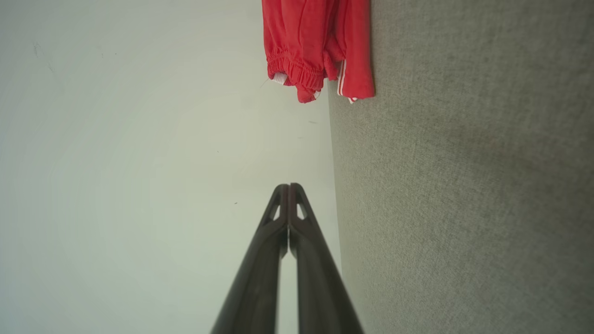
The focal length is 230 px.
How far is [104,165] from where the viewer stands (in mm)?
497

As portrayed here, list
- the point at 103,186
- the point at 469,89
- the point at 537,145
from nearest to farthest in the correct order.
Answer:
the point at 537,145 < the point at 469,89 < the point at 103,186

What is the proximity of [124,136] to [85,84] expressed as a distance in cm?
12.0

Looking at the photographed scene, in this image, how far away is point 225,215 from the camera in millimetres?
568

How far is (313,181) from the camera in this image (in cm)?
56.1

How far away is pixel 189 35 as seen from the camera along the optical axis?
42.6 centimetres

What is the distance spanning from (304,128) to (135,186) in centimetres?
41.5

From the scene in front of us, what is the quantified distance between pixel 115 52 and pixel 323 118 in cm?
43.4

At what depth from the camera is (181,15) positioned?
0.41 metres

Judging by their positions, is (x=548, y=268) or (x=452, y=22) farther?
(x=452, y=22)

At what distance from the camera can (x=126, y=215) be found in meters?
0.55

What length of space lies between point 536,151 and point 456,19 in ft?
0.22

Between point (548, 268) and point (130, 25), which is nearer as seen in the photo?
point (548, 268)

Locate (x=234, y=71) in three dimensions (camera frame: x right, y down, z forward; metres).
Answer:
(-0.125, -0.225, 0.446)

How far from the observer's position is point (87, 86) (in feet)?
1.44

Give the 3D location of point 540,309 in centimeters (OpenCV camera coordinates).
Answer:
(9.8, 5.0, 8.5)

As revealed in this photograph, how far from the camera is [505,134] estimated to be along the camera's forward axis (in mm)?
89
